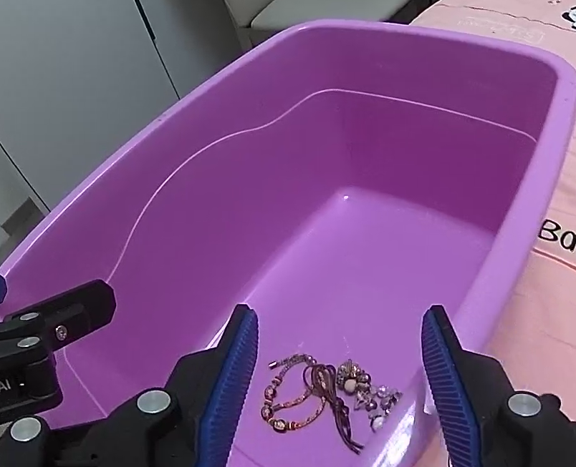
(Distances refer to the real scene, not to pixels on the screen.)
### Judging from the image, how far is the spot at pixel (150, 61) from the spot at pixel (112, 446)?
A straight line from the spot at pixel (150, 61) to the spot at pixel (112, 446) would be 125.6 centimeters long.

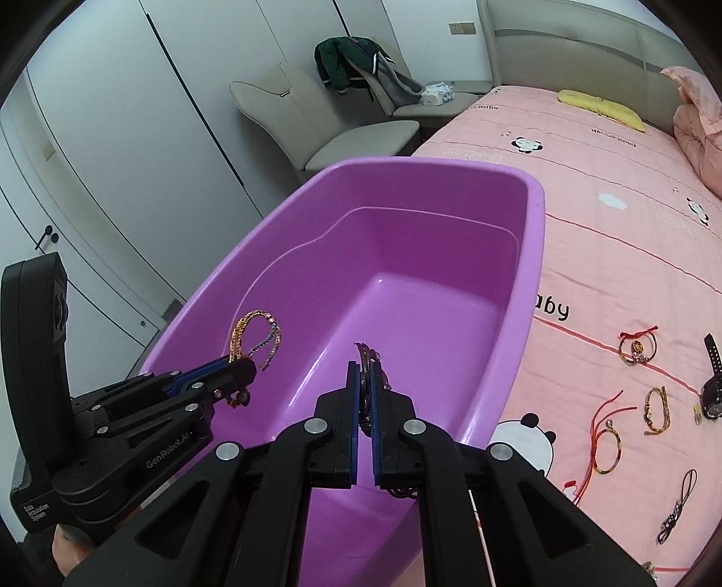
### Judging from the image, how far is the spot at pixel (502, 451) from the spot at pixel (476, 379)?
A straight line from the spot at pixel (502, 451) to the spot at pixel (476, 379) would be 24.5 centimeters long.

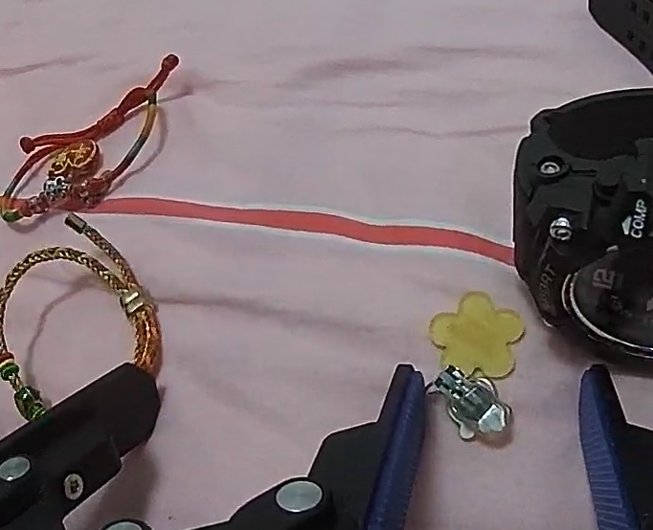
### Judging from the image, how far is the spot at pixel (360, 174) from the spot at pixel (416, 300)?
A straight line from the spot at pixel (360, 174) to the spot at pixel (416, 300) would be 4.5 centimeters long.

